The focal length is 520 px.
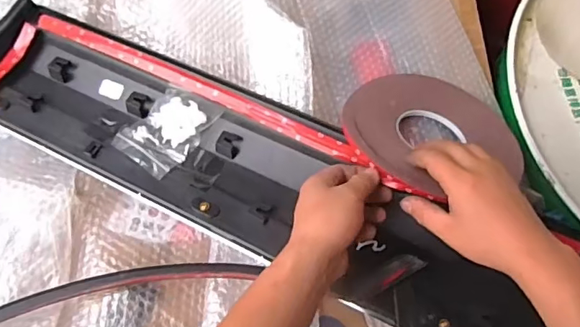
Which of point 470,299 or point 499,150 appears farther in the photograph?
point 499,150

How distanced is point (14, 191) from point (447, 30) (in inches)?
21.59

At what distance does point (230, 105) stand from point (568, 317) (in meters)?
0.38

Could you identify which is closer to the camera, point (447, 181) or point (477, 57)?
point (447, 181)

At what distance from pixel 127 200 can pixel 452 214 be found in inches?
13.98

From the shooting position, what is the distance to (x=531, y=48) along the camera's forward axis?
64.9 centimetres

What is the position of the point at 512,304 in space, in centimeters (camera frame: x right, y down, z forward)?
(20.8, 13.1, 48.3)

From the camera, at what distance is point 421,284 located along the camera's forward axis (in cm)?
50.2

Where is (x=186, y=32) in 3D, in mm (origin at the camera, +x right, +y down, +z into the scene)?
(-131, -166, 651)

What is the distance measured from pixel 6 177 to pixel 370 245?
39.6cm

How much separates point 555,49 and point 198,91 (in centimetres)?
43.5

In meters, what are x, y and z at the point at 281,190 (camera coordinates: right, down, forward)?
(-0.009, 0.029, 0.552)

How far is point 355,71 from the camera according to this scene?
0.62 meters

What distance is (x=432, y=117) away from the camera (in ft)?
1.89

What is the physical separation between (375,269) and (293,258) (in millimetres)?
153

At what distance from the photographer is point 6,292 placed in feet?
1.72

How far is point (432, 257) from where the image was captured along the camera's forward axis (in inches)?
19.83

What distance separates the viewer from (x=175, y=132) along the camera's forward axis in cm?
58.6

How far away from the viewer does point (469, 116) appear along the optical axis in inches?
23.32

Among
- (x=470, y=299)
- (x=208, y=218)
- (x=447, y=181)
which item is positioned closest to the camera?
(x=447, y=181)

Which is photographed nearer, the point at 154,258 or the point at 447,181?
the point at 447,181

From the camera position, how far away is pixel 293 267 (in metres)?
0.39

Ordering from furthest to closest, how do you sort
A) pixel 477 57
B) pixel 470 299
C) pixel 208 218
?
1. pixel 477 57
2. pixel 208 218
3. pixel 470 299
